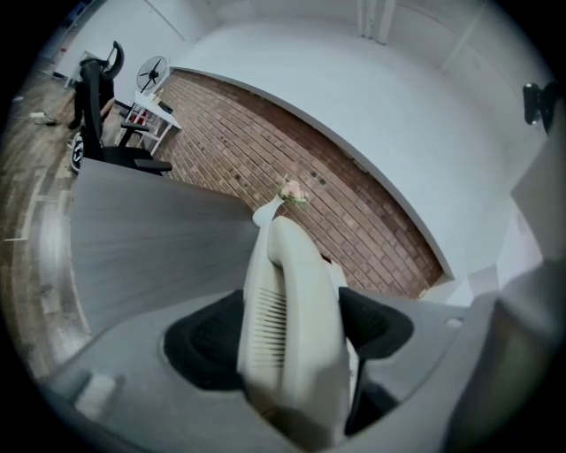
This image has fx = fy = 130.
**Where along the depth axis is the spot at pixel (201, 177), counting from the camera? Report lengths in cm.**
97.3

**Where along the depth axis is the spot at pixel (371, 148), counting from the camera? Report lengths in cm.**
58.0

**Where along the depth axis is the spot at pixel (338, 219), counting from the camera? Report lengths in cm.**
76.7

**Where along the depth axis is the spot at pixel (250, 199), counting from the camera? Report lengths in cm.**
88.1

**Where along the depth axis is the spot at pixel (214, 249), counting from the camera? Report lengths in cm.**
35.4

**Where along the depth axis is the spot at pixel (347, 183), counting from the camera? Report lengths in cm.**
74.9

